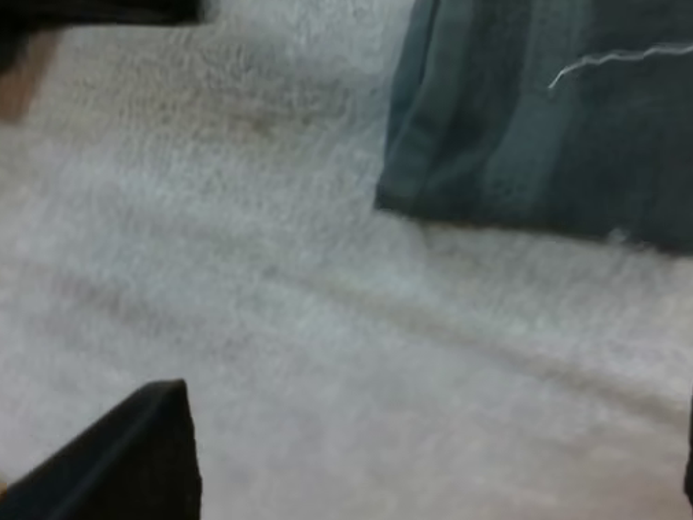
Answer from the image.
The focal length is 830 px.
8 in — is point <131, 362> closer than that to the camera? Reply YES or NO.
NO.
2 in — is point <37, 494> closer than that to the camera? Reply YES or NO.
NO.
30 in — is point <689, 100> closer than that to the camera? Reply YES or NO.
YES.
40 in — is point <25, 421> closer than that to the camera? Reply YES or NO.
YES.
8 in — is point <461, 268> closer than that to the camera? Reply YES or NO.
NO.
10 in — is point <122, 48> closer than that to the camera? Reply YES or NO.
NO.
